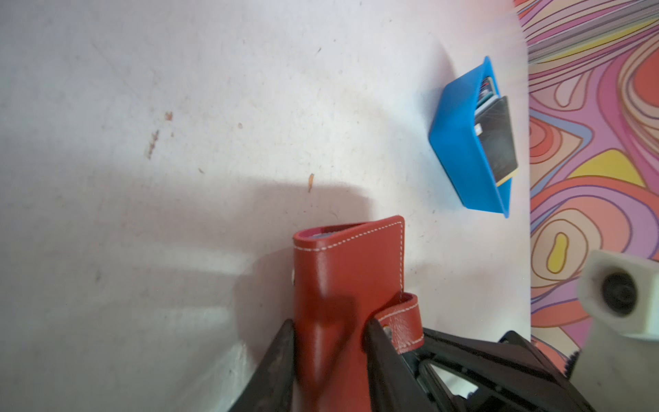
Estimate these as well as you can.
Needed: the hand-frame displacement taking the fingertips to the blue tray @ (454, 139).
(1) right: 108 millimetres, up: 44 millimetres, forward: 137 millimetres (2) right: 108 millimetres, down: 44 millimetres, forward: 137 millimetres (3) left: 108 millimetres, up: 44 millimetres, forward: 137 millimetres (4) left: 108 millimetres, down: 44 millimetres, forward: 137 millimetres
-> 1
